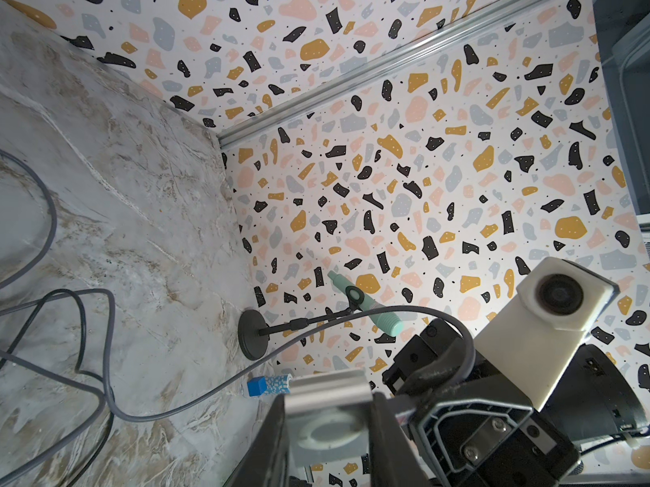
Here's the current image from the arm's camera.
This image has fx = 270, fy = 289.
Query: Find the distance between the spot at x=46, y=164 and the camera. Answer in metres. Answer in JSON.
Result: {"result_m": 0.351}
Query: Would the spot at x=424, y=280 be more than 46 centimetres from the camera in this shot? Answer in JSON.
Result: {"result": true}
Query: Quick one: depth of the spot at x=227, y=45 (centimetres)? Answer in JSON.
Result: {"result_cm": 53.9}
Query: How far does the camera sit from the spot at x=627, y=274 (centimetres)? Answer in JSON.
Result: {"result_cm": 63.7}
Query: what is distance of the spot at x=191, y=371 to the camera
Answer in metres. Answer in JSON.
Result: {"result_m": 0.470}
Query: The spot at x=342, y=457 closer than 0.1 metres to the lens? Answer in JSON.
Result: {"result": true}
